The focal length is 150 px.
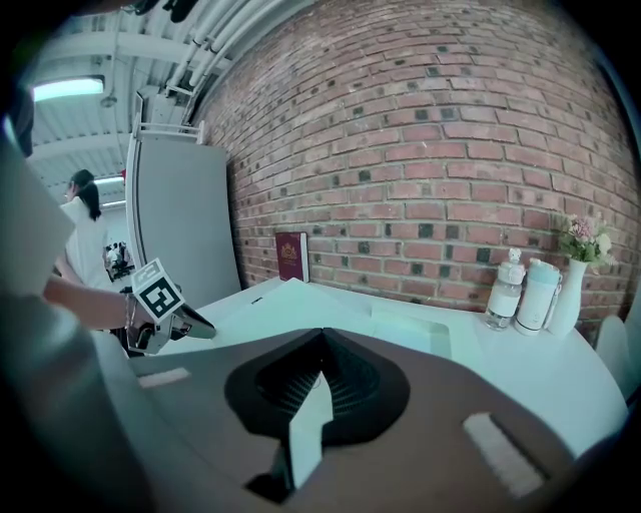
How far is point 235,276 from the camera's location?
2.933ft

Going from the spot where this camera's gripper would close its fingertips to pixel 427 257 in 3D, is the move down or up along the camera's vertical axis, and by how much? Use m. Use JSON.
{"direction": "up", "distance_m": 0.044}

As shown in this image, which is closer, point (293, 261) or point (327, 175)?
point (327, 175)

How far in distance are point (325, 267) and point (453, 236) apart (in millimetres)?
449

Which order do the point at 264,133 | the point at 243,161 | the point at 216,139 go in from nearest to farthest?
the point at 264,133 → the point at 243,161 → the point at 216,139

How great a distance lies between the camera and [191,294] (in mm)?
670

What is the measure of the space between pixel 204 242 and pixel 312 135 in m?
0.77

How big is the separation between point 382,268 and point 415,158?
0.35 metres

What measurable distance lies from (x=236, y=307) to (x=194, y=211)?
58.3cm

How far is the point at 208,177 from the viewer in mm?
674

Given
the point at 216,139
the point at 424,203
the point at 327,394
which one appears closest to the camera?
the point at 327,394

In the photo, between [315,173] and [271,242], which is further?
[271,242]

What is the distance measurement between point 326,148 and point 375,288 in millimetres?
528

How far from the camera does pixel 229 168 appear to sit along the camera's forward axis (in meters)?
0.84

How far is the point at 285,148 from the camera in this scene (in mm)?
573

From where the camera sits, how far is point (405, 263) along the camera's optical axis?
0.44 metres

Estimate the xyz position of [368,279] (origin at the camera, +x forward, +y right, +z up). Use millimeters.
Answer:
(515, 156, -88)

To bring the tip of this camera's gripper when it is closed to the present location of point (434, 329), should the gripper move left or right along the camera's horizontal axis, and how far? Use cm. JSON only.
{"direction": "right", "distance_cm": 26.9}

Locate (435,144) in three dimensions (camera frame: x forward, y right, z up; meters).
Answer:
(0.310, 0.310, 0.304)

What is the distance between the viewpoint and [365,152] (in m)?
0.42

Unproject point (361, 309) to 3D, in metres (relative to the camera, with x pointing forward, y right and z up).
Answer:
(0.443, 0.115, -0.170)

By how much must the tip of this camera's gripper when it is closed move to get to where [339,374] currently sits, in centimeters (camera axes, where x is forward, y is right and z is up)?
(-3.0, 1.6, -1.9)

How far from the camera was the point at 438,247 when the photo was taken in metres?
0.38

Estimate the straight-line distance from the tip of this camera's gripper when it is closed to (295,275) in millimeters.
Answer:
530

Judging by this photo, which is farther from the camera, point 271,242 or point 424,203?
point 271,242

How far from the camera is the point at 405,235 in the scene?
421 mm

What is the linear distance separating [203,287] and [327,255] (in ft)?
2.43
